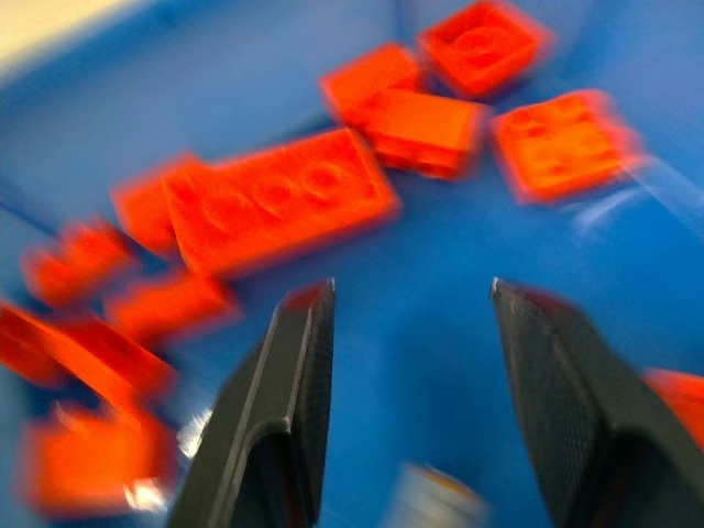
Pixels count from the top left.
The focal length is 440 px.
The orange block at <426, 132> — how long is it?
The longest visible dimension of the orange block at <426, 132> is 0.041 m.
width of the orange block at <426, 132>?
The physical width of the orange block at <426, 132> comes out to 0.025 m.
